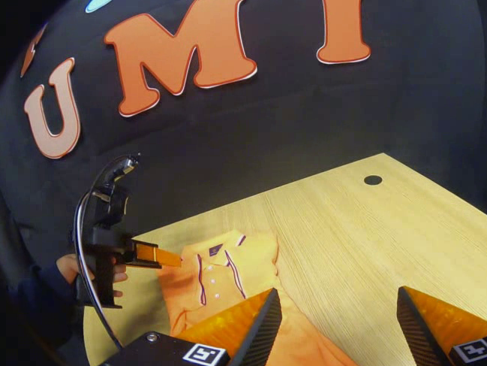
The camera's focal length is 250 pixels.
<question>Say which is more distant from the camera: the shirt seen at x=225, y=268 or the spot at pixel x=367, y=78.</question>
<answer>The farther one is the spot at pixel x=367, y=78.</answer>
<question>what depth is the spot at pixel x=452, y=72 at</question>
<answer>Close to 49.7 cm.</answer>
<question>When you look at this picture and think about how far things are from the camera, which would you say is nearer, the spot at pixel x=424, y=363 or the spot at pixel x=272, y=267?</question>
<answer>The spot at pixel x=424, y=363 is closer to the camera.</answer>
<question>Tell me which of the spot at pixel x=334, y=37 and the spot at pixel x=409, y=246 is more distant from the lens.</question>
<answer>The spot at pixel x=334, y=37, by depth.</answer>
<question>Depth to the spot at pixel x=305, y=85, please.</question>
<answer>The depth is 56.3 cm.</answer>
